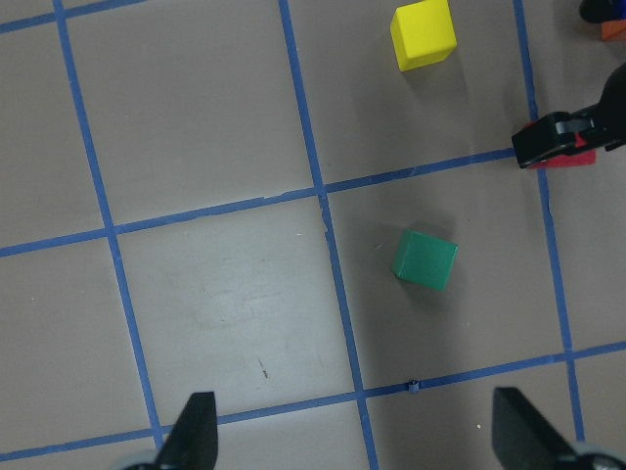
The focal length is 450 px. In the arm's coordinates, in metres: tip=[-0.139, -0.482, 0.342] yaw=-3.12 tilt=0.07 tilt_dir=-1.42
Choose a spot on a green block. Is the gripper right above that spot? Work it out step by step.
Green block: pixel (424, 257)
Going straight down, the gripper lands at: (332, 273)
Gap right in the image ~ 0.090 m
Gap up in the image ~ 0.021 m
Image right, in the arm's axes = (cos(yaw), sin(yaw)) = (cos(-3.12), sin(-3.12)) = (-1.000, -0.022)
Image up, in the arm's axes = (-sin(yaw), cos(yaw)) = (0.022, -1.000)
Move = gap right * image right + gap up * image up = 0.090 * (-1.000, -0.022) + 0.021 * (0.022, -1.000) = (-0.090, -0.023) m
Goal = tip + move = (-0.139, -0.482) + (-0.090, -0.023) = (-0.229, -0.505) m
Distance to move = sqrt((-0.090)**2 + (-0.023)**2) = 0.093 m
Lined up (within 0.02 m)? 0.093 >= 0.02, so no
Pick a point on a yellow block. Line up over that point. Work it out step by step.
Yellow block: pixel (423, 29)
Going straight down, the gripper lands at: (332, 273)
Gap right in the image ~ 0.090 m
Gap up in the image ~ 0.240 m
Image right, in the arm's axes = (cos(yaw), sin(yaw)) = (cos(-3.12), sin(-3.12)) = (-1.000, -0.022)
Image up, in the arm's axes = (-sin(yaw), cos(yaw)) = (0.022, -1.000)
Move = gap right * image right + gap up * image up = 0.090 * (-1.000, -0.022) + 0.240 * (0.022, -1.000) = (-0.085, -0.242) m
Goal = tip + move = (-0.139, -0.482) + (-0.085, -0.242) = (-0.224, -0.724) m
Distance to move = sqrt((-0.085)**2 + (-0.242)**2) = 0.256 m
Lined up before moving (within 0.02 m)? 0.256 >= 0.02, so no
